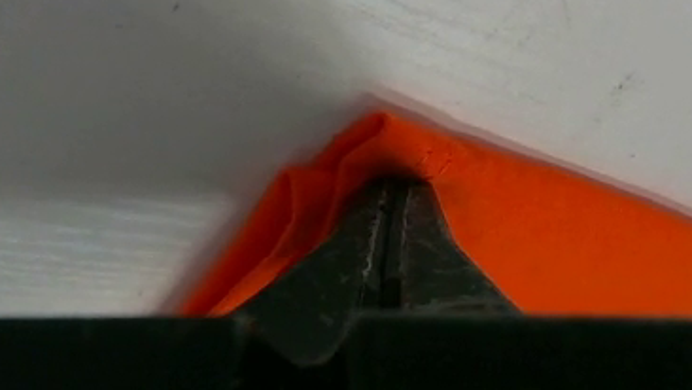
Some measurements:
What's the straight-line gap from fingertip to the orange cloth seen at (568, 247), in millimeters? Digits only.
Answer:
76
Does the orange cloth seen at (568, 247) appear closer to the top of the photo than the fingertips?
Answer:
no
